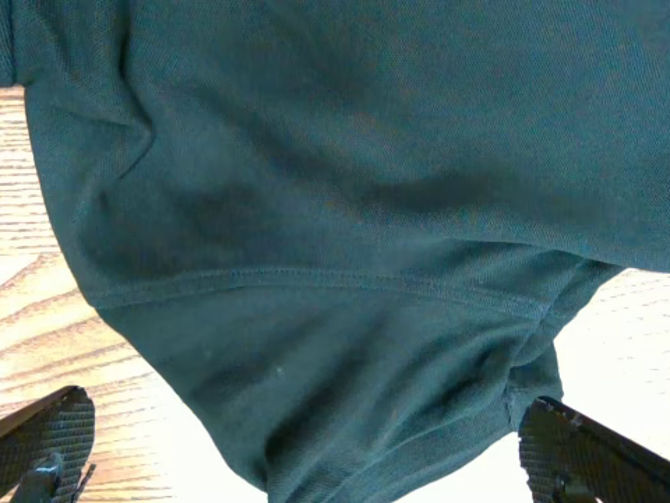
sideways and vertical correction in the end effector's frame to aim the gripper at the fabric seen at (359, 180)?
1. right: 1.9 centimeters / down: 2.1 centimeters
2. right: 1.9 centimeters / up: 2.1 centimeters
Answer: 2
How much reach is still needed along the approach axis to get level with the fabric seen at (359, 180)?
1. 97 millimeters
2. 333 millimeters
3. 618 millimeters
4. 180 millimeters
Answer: 1
